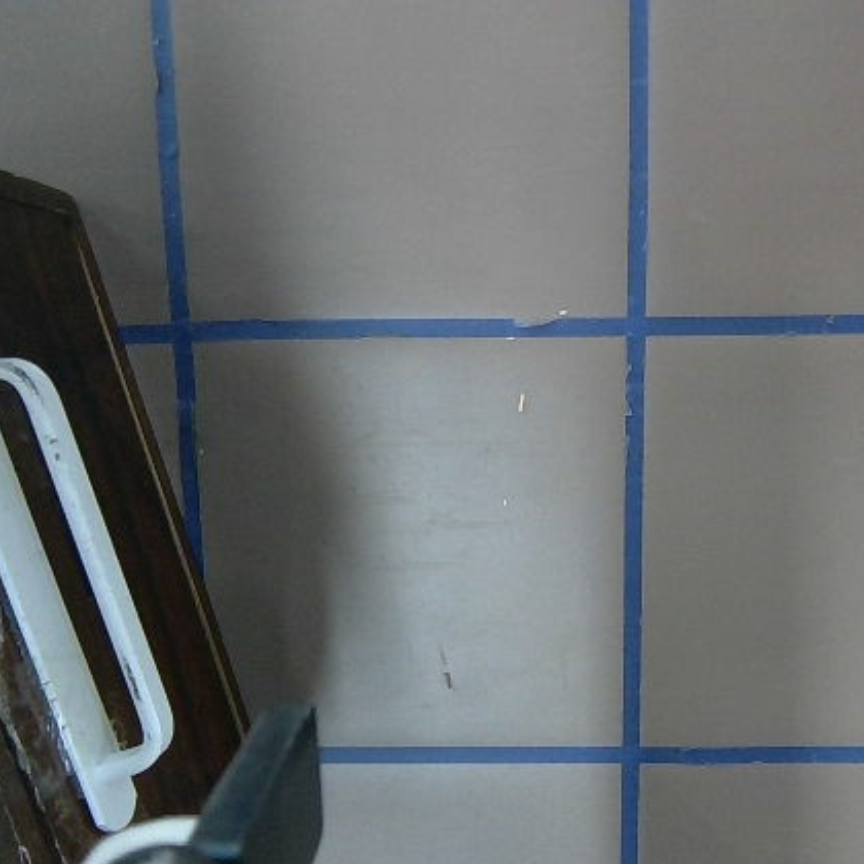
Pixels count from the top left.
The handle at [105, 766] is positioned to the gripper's left.
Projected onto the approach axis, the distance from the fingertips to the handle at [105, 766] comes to 7.2 inches.
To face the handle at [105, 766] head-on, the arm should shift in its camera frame down.
